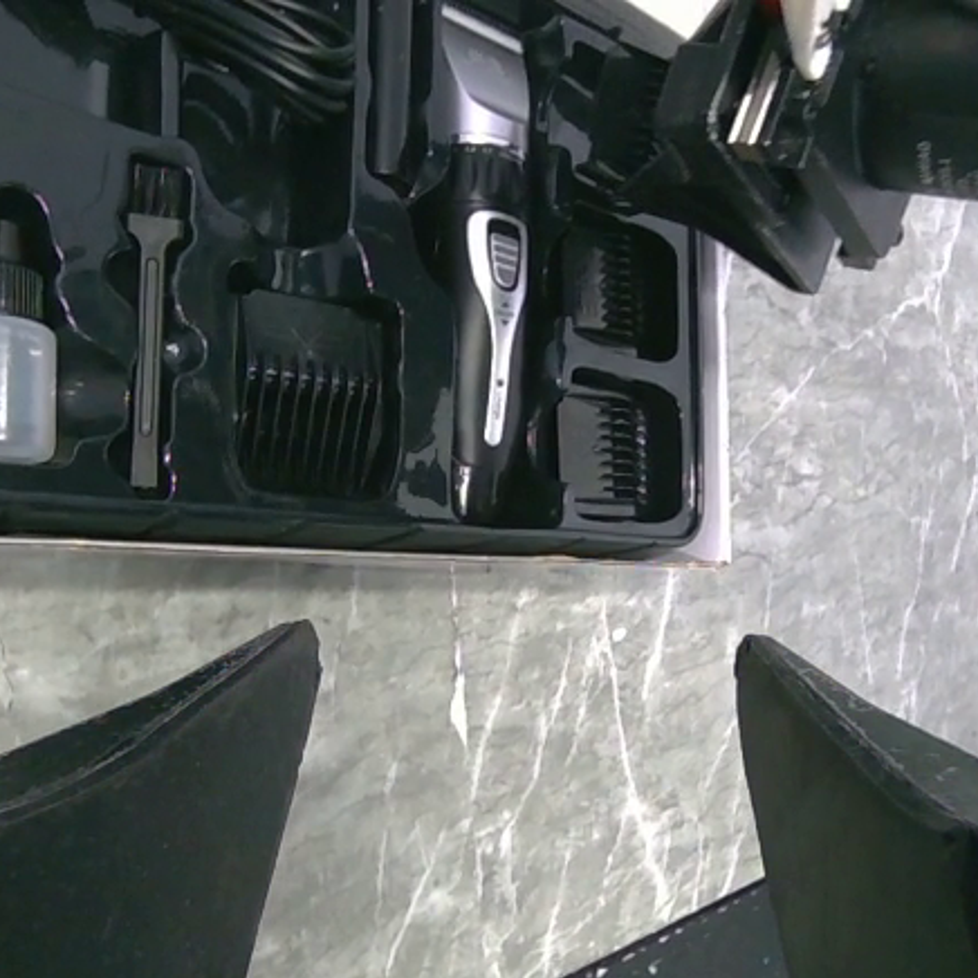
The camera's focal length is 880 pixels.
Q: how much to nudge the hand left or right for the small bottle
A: 11.7 centimetres to the left, more or less.
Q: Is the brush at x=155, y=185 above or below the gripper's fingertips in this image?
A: In the image, the brush at x=155, y=185 is above the gripper's fingertips.
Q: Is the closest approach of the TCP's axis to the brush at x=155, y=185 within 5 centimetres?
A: No
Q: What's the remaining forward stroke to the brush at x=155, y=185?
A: 12.2 centimetres or so.
